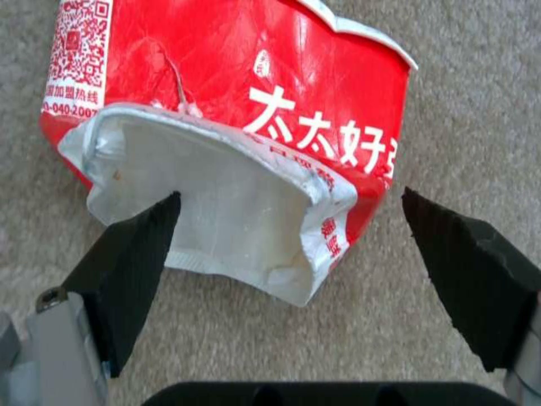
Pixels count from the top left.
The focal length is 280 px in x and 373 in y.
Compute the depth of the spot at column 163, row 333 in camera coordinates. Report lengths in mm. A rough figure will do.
158
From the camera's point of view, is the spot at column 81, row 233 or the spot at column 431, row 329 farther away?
spot at column 431, row 329
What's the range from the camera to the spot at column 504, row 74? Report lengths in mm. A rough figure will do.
236
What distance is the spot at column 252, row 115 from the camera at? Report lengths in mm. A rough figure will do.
135
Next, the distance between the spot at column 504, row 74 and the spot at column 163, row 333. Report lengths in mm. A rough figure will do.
308
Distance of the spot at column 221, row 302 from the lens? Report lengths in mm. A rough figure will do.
168
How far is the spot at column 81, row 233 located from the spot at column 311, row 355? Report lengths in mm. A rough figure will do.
150
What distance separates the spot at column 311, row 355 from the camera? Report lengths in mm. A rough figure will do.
186
